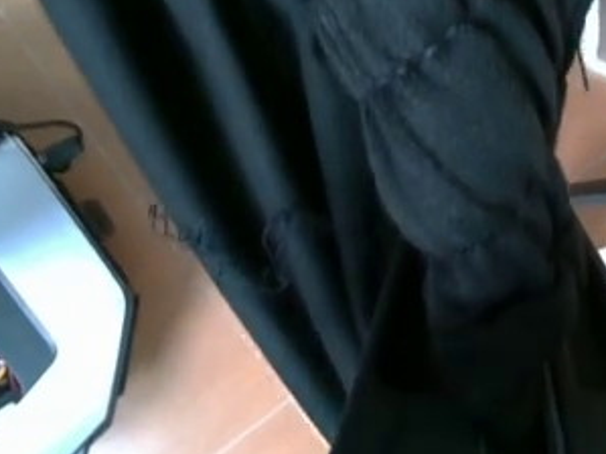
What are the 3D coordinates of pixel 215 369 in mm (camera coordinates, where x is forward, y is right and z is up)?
(1139, -137, -238)

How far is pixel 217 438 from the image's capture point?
114.0cm

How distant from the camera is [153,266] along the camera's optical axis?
44.24 inches

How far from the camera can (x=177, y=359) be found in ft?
3.699

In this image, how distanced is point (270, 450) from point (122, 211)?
1.534 ft

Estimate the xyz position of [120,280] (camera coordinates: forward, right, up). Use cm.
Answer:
(83.3, -21.0, -6.4)

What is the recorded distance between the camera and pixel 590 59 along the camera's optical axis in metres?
1.234

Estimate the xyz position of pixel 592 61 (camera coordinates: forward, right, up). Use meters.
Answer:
(1.238, 0.586, 0.337)

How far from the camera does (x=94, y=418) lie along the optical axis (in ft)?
2.695

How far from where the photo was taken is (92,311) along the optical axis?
82.5 centimetres

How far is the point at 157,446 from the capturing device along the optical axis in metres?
1.127

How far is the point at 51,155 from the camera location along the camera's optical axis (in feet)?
2.861

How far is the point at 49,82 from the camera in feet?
3.610
